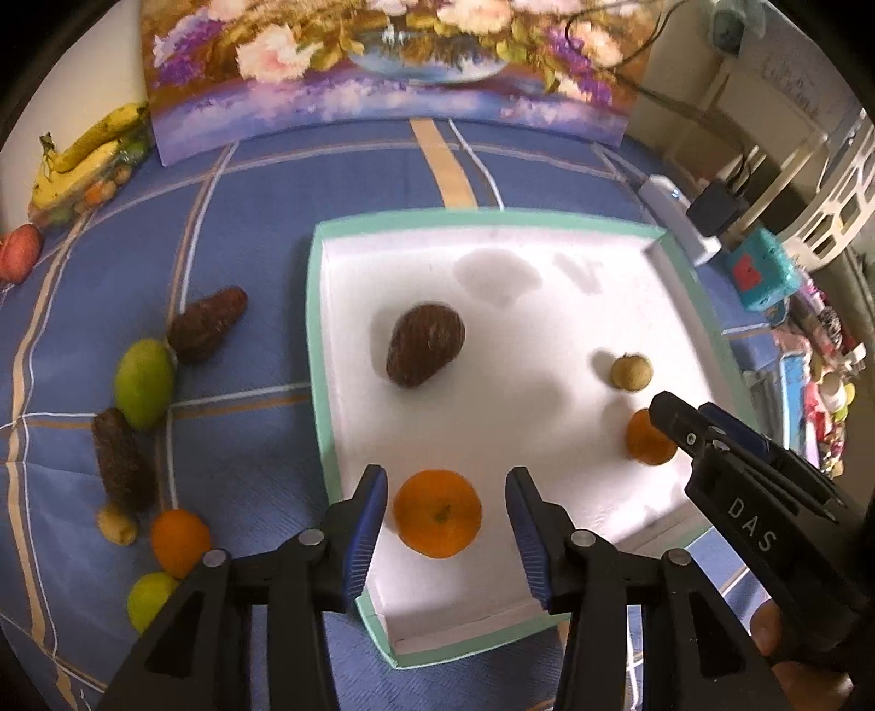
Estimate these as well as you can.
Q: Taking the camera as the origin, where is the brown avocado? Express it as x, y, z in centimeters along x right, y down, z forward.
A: (-0.8, -1.8, 15.6)
